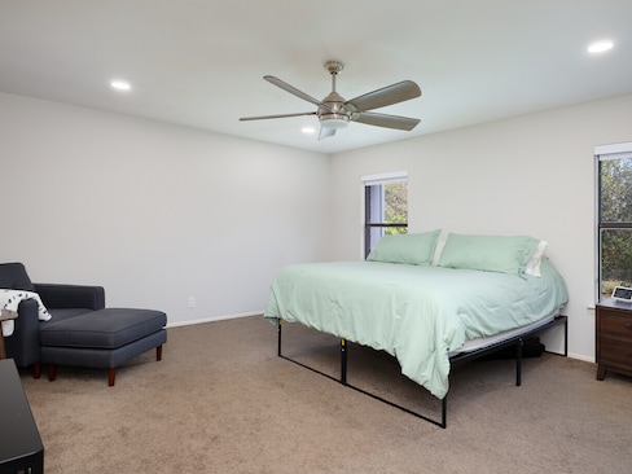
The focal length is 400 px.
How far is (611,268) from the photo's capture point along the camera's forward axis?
3554 millimetres

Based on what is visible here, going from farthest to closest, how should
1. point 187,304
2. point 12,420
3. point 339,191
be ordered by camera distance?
point 339,191
point 187,304
point 12,420

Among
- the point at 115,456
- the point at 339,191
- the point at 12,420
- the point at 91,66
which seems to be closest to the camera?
the point at 12,420

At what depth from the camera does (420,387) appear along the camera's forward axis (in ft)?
9.97

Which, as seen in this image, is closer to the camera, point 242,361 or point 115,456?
point 115,456

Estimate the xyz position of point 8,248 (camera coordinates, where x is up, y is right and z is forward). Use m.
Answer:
(-0.10, -2.85, 3.94)

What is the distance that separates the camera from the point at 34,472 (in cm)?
128

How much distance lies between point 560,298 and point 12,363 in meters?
4.00

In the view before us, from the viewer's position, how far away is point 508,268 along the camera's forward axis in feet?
11.0

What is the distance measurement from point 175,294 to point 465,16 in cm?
422

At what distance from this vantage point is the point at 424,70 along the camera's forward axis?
295cm

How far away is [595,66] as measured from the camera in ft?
9.02

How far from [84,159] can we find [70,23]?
6.89 ft

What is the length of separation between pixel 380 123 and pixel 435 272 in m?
1.37

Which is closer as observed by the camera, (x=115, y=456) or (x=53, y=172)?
(x=115, y=456)

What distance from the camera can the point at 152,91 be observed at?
3672 millimetres

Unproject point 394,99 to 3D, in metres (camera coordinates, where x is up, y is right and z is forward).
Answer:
(0.91, 0.52, 2.57)

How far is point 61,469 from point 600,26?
3766 mm

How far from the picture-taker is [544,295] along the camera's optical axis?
3328 millimetres

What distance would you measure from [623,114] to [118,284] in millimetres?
5258

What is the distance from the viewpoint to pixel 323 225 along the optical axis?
643 cm

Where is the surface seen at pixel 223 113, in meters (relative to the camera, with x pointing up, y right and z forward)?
(1.32, -0.97, 4.29)

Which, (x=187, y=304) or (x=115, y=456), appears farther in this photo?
(x=187, y=304)
